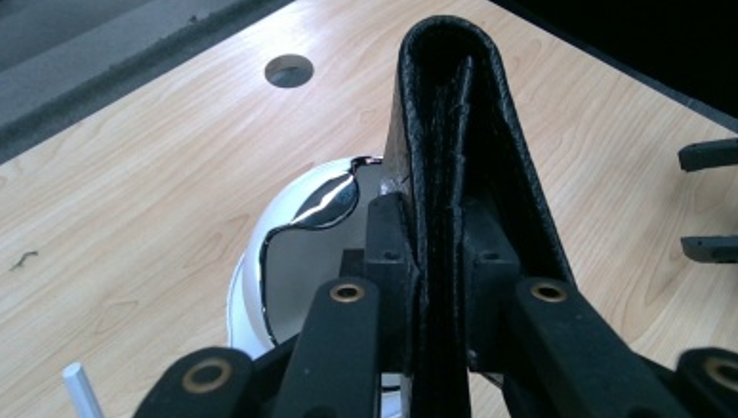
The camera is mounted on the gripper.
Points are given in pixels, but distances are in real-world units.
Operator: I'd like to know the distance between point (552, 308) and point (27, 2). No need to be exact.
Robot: I get 192 centimeters.
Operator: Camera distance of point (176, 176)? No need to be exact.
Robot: Around 35 centimeters.
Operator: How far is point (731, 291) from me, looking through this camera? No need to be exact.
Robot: Around 31 centimeters.
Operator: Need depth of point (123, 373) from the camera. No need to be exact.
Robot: Somewhere near 28 centimeters.
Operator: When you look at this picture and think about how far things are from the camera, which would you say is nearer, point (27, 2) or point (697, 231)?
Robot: Point (697, 231) is closer to the camera.
